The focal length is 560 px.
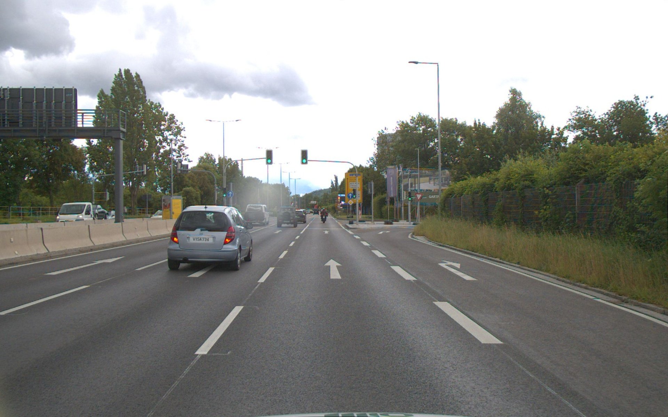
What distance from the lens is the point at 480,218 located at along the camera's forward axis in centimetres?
2930

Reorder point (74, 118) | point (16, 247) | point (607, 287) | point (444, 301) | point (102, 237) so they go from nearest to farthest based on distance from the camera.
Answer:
point (444, 301), point (607, 287), point (16, 247), point (102, 237), point (74, 118)

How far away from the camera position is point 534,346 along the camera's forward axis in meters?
6.55

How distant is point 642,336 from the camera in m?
7.08

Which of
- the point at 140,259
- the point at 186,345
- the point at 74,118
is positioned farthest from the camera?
the point at 74,118

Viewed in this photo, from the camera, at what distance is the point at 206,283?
38.2 ft

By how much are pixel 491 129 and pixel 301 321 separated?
72.4 m

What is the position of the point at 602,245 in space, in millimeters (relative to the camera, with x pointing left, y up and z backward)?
(-7071, -1034, -15097)

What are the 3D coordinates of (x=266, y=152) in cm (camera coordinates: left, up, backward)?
(670, 460, -5153)

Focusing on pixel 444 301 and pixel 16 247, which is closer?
pixel 444 301

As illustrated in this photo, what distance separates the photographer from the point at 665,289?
9.87 metres

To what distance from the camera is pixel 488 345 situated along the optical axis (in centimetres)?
667

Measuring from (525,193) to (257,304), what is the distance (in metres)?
16.2

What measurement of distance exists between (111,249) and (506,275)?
14395 mm

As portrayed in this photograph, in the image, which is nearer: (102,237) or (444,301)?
(444,301)

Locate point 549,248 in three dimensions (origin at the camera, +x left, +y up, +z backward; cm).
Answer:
(-591, -116, -1579)

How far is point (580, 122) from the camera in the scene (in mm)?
76218

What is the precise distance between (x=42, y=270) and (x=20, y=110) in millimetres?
23928

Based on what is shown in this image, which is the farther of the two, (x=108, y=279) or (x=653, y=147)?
(x=653, y=147)

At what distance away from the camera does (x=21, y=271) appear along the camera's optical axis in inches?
522

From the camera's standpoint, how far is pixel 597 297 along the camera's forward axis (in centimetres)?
1031

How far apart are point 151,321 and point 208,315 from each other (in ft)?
2.78

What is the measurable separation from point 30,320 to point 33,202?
6565 centimetres
